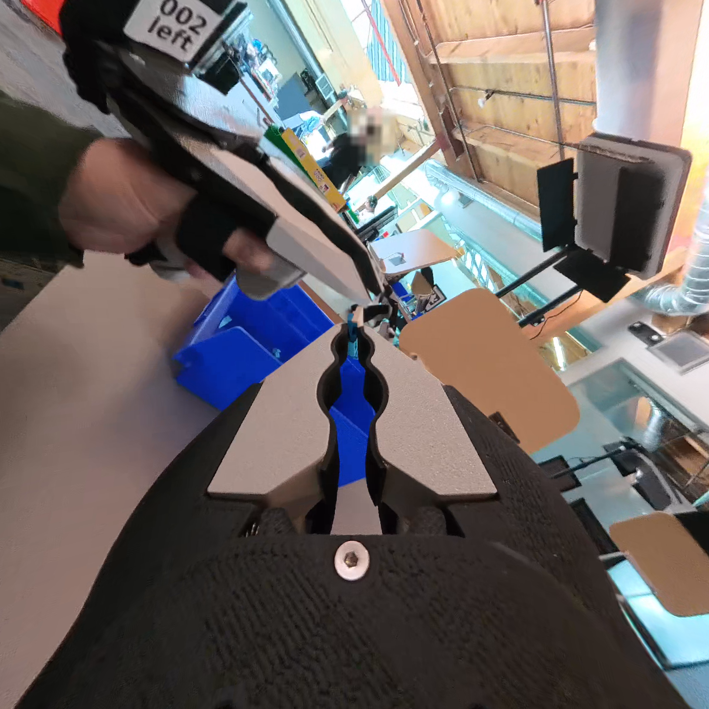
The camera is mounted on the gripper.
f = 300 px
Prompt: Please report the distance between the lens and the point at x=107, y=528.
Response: approximately 0.192 m

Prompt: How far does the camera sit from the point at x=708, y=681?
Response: approximately 1.455 m

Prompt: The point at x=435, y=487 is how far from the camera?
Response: approximately 0.065 m

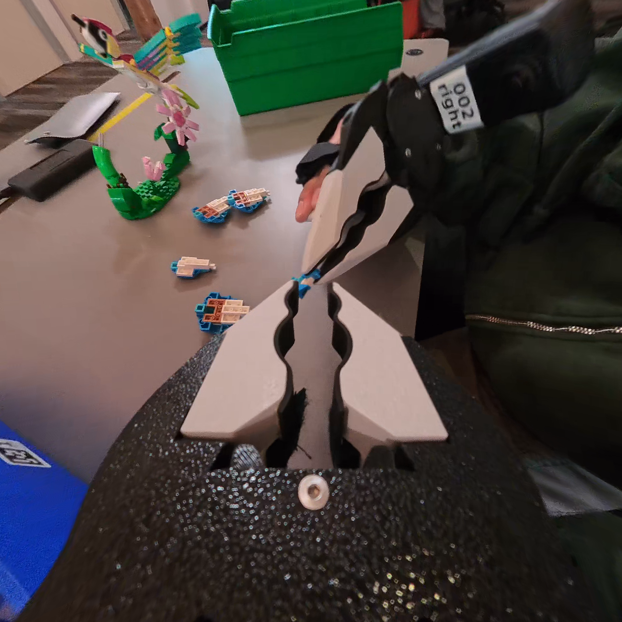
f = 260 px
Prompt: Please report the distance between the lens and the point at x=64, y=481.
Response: approximately 0.172 m

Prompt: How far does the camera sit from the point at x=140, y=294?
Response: approximately 0.272 m

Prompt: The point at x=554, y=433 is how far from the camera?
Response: approximately 0.210 m

